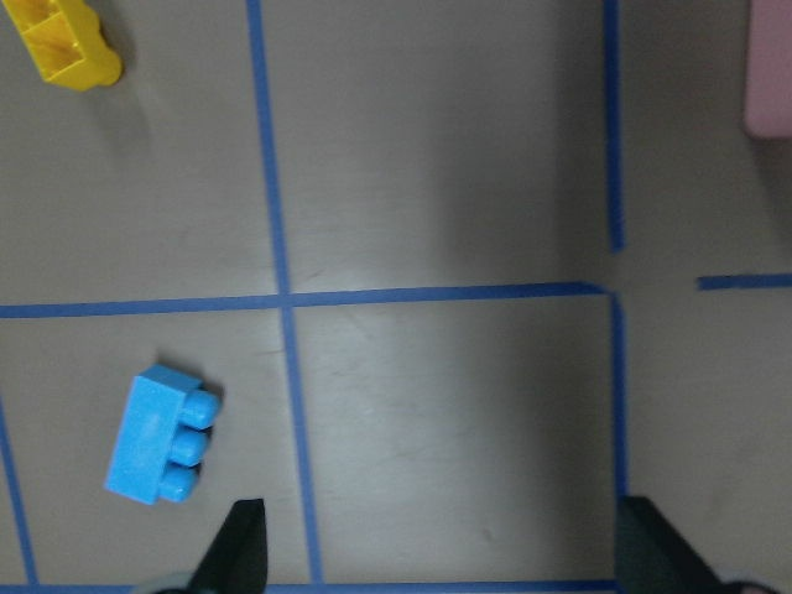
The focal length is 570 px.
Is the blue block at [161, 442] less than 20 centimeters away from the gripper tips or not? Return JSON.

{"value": false}

